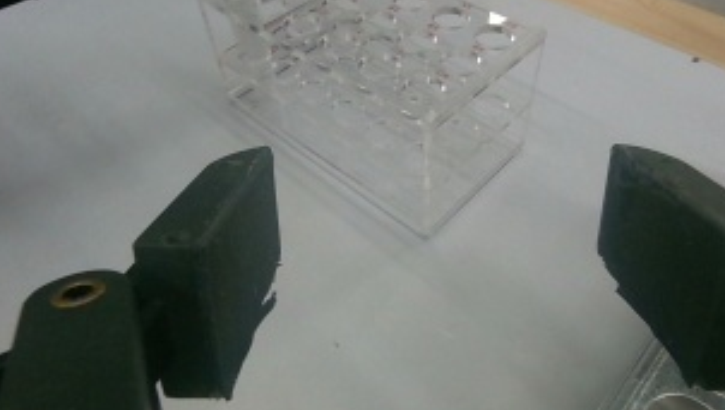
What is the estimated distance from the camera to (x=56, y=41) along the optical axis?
0.36 meters

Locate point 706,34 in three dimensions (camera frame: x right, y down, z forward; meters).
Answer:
(0.256, -0.126, 0.362)

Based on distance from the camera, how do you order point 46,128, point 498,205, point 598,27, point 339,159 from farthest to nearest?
1. point 598,27
2. point 46,128
3. point 339,159
4. point 498,205

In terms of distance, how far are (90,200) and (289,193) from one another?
100 millimetres

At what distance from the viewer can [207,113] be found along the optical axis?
1.007ft

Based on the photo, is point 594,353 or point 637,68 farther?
point 637,68

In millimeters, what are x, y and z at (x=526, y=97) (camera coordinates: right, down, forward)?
(95, -62, 293)

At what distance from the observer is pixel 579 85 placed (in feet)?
0.99

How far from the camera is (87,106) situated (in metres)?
0.32

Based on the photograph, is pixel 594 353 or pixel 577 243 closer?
pixel 594 353

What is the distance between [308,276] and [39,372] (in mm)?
176

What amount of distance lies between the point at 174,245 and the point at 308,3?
20.3cm

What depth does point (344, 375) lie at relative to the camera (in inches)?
8.05

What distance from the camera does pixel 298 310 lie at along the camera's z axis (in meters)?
0.22

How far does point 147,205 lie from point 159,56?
0.13 metres

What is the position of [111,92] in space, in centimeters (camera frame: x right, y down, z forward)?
(-15.1, -6.9, 32.5)

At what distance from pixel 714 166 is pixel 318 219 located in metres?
0.21

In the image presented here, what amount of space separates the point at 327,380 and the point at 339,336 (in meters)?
0.02

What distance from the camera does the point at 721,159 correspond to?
259 mm

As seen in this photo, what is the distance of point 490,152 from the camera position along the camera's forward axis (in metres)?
0.26

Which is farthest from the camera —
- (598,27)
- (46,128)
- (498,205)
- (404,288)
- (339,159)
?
(598,27)

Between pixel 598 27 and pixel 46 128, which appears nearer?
pixel 46 128

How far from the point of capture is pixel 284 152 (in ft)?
0.93
